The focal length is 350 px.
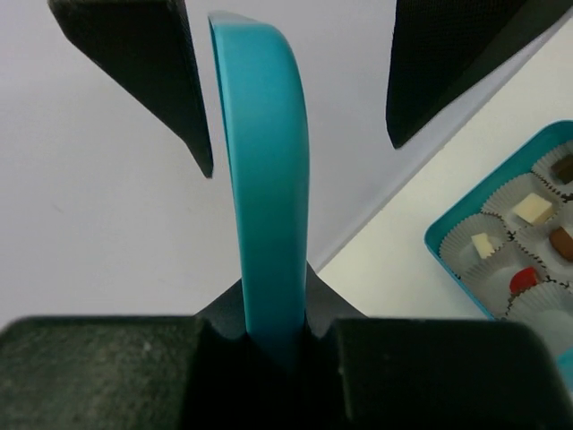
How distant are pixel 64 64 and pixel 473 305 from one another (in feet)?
1.797

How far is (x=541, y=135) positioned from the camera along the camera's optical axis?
0.355m

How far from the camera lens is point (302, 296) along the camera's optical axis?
72mm

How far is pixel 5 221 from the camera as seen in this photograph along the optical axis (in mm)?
490

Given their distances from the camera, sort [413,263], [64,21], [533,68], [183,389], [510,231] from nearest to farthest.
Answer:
[183,389], [64,21], [510,231], [413,263], [533,68]

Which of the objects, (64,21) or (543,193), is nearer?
(64,21)

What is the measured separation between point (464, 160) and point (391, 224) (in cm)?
13.5

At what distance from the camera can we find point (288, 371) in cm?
7.7

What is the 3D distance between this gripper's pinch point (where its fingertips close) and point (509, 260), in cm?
30.3

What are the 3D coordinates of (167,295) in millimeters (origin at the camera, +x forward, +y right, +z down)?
(588, -200, 131)

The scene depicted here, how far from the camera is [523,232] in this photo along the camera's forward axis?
33.4cm

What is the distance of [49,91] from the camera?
435 mm

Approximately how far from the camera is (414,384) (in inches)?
1.21

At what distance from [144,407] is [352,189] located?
555 millimetres

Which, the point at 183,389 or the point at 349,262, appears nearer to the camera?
the point at 183,389

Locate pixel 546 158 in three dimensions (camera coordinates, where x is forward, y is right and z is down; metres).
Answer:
(0.366, 0.273, -0.062)

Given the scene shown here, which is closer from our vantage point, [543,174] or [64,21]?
[64,21]

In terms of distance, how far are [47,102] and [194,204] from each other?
0.742ft

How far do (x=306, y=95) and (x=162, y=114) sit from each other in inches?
16.85

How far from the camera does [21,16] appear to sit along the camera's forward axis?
400mm

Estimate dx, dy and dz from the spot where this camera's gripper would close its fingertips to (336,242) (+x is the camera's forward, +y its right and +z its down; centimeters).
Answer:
(46.1, 8.8, 2.6)

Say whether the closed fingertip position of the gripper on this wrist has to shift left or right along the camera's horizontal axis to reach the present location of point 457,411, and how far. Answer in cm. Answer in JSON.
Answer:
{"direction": "right", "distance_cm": 1.8}

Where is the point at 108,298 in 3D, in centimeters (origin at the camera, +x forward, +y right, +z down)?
(57.0, -29.2, 13.4)

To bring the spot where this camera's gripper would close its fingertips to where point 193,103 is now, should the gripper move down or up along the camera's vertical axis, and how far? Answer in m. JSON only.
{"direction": "up", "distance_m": 0.049}

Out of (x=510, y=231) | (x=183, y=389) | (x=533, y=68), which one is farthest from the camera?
(x=533, y=68)

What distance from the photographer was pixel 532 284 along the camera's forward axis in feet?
1.020

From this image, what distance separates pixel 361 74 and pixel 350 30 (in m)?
0.059
